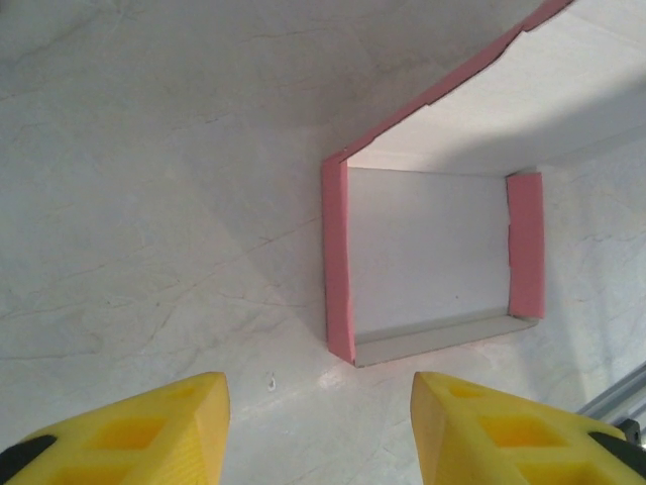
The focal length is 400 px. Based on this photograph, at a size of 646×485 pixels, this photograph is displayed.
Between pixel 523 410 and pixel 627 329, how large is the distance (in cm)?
53.2

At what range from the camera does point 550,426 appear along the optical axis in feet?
0.215

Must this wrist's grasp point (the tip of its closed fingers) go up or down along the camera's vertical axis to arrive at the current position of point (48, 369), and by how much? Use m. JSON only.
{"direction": "down", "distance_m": 0.028}

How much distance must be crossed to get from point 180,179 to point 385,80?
0.169 meters

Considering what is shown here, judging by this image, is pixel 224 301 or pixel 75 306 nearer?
pixel 75 306

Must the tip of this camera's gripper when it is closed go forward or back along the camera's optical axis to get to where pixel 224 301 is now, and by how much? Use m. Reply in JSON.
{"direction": "forward", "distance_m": 0.146}

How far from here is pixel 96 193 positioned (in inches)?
8.10

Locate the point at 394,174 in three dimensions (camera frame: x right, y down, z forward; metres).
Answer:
(0.058, -0.052, 0.299)

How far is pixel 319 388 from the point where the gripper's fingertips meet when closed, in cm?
18.9

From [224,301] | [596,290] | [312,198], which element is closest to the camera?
[224,301]

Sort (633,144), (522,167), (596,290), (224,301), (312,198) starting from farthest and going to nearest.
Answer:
1. (633,144)
2. (596,290)
3. (522,167)
4. (312,198)
5. (224,301)

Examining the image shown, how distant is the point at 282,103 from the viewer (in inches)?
10.05

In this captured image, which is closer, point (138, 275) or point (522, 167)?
point (138, 275)

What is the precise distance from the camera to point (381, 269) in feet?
0.967

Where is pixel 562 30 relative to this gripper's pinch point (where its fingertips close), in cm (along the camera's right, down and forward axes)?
(8.7, -11.2, 4.8)

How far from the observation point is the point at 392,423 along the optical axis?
11.89 inches

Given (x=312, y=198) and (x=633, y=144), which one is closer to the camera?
(x=312, y=198)

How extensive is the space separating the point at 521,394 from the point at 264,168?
32.6 cm

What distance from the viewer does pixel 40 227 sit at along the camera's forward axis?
7.65 inches

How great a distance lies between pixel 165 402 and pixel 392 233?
243 millimetres

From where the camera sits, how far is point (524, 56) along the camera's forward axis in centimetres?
15.4

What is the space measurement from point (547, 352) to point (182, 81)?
409 mm

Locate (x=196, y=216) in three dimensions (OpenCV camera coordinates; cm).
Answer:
(-7.0, -1.6, 23.1)

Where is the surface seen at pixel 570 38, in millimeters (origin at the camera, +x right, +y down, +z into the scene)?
(95, -77, 147)

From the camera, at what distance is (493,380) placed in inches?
14.09

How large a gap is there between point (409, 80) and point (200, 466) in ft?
0.990

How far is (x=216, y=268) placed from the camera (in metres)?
0.237
